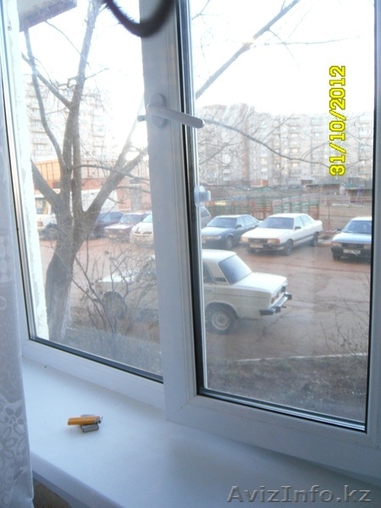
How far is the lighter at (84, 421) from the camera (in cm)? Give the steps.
Opposite edges: (67, 422), (101, 418)
Actual size ≈ 8.4 cm
Apparent size = sqrt((101 - 67)^2 + (422 - 418)^2) = 34 px
Focal length ≈ 410 px
Depth = focal length * actual size / apparent size = 410 * 8.4 / 34 = 101.3 cm
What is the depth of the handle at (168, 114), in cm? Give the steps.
Opposite edges: (139, 115), (203, 126)
Actual size ≈ 13.0 cm
Apparent size = sqrt((203 - 139)^2 + (126 - 115)^2) = 65 px
Depth = focal length * actual size / apparent size = 410 * 13.0 / 65 = 82.0 cm
